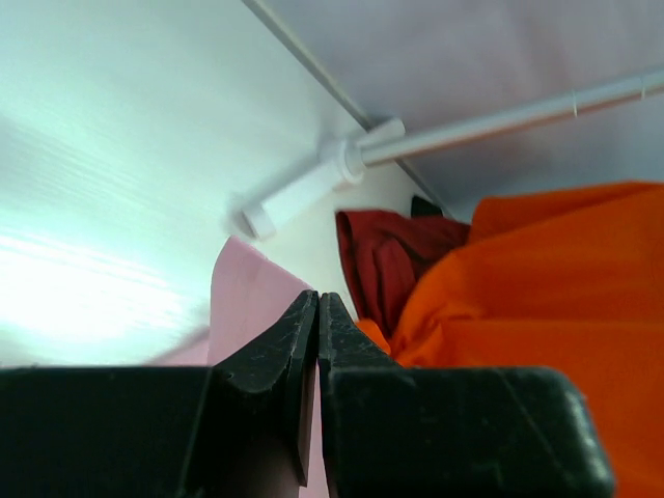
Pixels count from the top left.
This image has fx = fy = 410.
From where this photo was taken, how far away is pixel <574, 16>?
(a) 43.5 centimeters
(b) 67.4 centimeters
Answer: a
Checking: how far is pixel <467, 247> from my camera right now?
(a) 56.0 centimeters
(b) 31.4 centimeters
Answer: a
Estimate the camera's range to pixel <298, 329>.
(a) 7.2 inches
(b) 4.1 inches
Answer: b
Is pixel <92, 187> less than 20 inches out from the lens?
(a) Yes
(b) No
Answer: a
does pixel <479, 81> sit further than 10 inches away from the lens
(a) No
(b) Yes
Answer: b
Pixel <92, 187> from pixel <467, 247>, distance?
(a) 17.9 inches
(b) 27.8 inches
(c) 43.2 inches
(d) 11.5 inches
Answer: a
